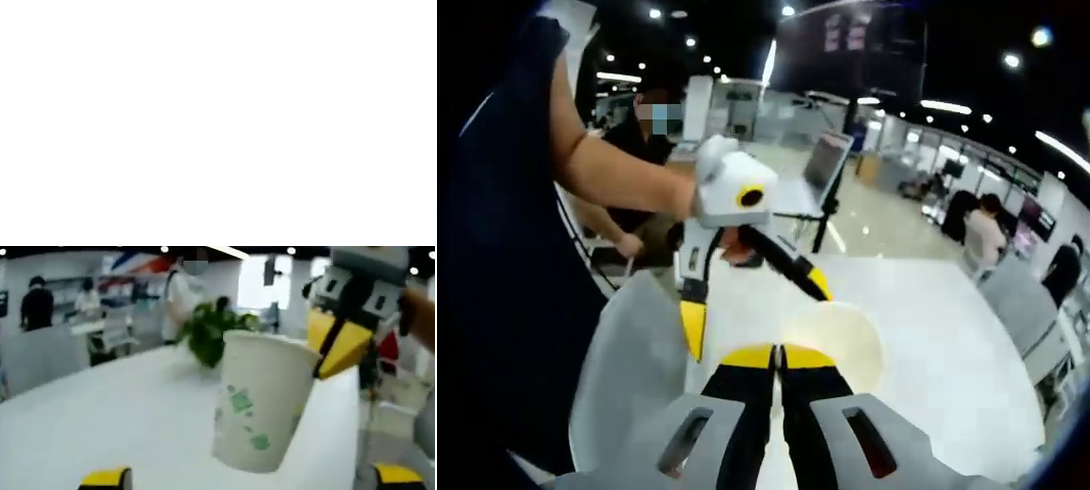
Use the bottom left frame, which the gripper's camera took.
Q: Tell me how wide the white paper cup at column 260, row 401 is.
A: Approximately 5 centimetres.
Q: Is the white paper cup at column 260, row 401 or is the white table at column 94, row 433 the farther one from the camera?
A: Looks like the white table.
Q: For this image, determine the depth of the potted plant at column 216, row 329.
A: The depth is 74 centimetres.
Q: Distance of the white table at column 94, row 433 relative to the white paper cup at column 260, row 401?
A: About 55 centimetres, straight-line.
